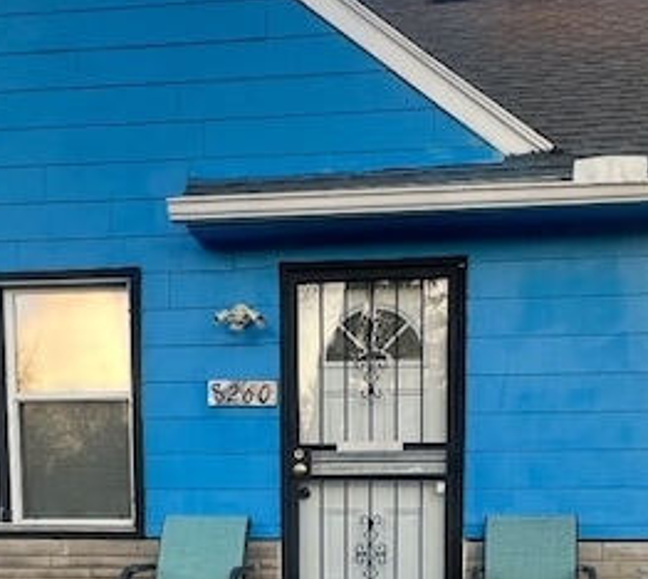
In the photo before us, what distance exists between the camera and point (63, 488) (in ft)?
13.8

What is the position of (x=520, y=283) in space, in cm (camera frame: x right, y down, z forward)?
(94, -2, 372)

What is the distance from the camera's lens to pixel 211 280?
4004 mm

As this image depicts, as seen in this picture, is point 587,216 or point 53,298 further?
point 53,298

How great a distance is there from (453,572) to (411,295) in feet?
4.44

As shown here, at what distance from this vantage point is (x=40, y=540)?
13.6ft

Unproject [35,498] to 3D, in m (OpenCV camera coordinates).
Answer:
(-1.48, 1.09, 4.23)

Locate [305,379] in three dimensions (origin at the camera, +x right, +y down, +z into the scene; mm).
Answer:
(-81, 455, 3970)

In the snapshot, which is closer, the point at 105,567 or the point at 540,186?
the point at 540,186

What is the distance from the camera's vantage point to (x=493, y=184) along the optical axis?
346cm

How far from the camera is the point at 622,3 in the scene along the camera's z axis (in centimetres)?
576

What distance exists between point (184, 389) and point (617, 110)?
2642 mm

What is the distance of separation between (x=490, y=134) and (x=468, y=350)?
1.04m

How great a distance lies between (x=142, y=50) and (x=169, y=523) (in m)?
2.34

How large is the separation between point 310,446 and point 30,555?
5.08 ft

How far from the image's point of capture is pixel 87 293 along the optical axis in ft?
13.7

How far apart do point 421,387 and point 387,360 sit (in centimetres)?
22

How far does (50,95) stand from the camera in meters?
4.21

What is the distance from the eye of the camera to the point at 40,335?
4246mm

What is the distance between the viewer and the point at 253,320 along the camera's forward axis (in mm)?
3915
